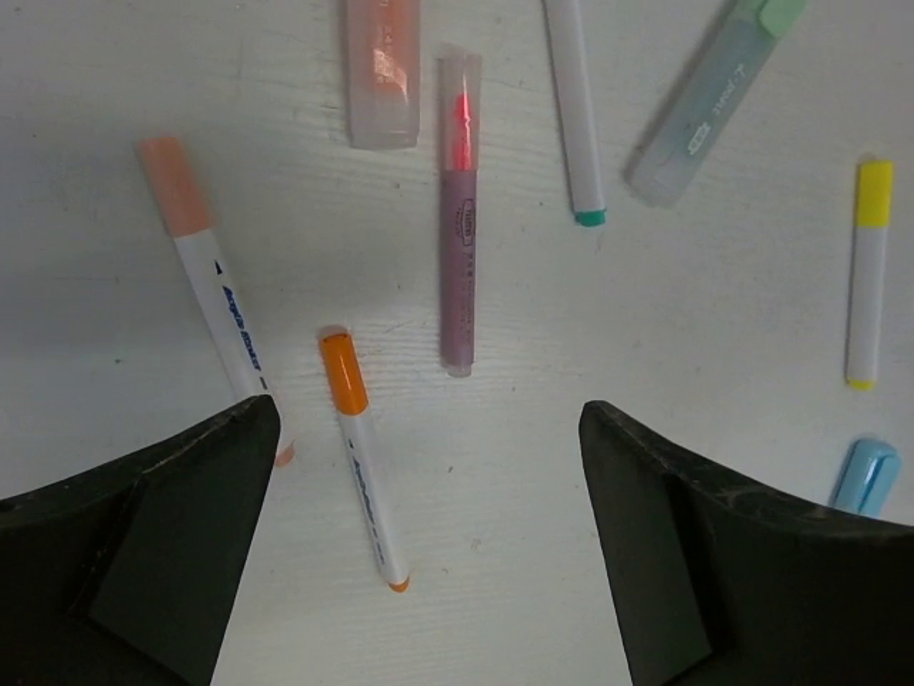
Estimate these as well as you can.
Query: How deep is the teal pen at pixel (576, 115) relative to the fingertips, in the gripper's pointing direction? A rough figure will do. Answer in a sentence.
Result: The gripper's remaining advance to be level with the teal pen at pixel (576, 115) is 12 centimetres.
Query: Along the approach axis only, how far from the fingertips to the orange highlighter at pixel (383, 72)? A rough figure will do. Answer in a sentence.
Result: The forward offset of the orange highlighter at pixel (383, 72) from the gripper's fingertips along the gripper's axis is 10 centimetres.
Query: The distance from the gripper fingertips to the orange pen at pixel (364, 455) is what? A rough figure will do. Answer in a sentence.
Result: The separation between the fingertips and the orange pen at pixel (364, 455) measures 9 centimetres.
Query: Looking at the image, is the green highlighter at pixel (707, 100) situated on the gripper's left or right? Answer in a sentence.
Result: With the gripper as reference, the green highlighter at pixel (707, 100) sits to the right.
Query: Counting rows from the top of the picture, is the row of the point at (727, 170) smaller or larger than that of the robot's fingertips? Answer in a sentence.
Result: The row number is smaller for the point at (727, 170).
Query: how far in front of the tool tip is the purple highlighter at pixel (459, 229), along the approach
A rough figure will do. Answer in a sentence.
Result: Looking down the gripper's axis, the fingertips are behind the purple highlighter at pixel (459, 229) by 9 centimetres.
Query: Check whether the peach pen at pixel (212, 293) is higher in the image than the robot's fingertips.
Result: Yes.
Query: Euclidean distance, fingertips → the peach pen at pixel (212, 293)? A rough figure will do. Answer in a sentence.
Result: Right now, the peach pen at pixel (212, 293) is 9 centimetres from the gripper tips.
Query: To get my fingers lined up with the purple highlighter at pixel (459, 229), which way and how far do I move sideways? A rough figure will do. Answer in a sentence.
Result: The side-to-side move that centers the gripper on the purple highlighter at pixel (459, 229) is 1 centimetre right.
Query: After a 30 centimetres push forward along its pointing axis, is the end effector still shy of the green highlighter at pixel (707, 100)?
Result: No.
